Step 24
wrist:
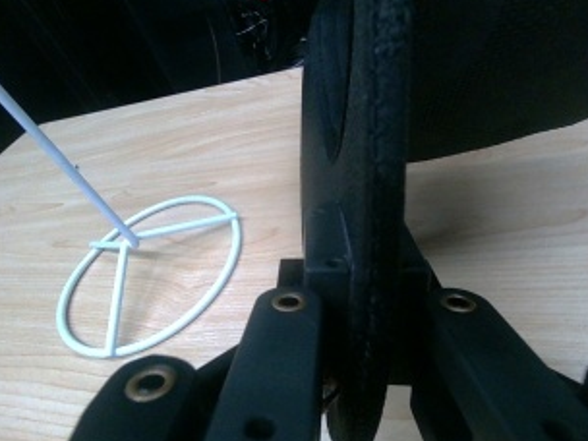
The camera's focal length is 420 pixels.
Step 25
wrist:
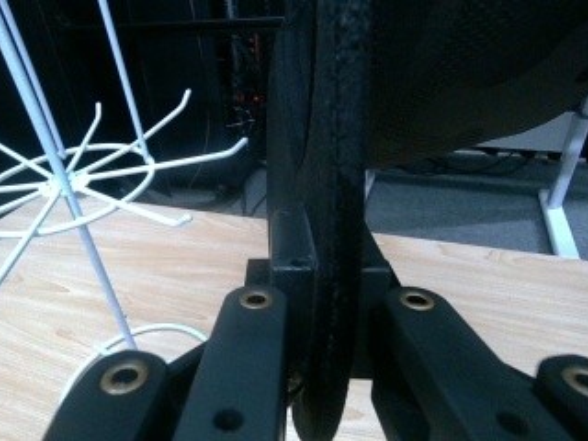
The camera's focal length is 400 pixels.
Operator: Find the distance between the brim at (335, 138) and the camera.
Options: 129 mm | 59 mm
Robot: 59 mm
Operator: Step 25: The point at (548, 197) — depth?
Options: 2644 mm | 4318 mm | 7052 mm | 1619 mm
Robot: 1619 mm
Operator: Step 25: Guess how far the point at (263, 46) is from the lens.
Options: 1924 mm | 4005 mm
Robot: 1924 mm
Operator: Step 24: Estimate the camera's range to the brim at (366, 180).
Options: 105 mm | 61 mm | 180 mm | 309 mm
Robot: 61 mm
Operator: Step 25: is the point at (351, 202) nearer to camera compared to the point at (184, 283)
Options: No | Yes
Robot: Yes
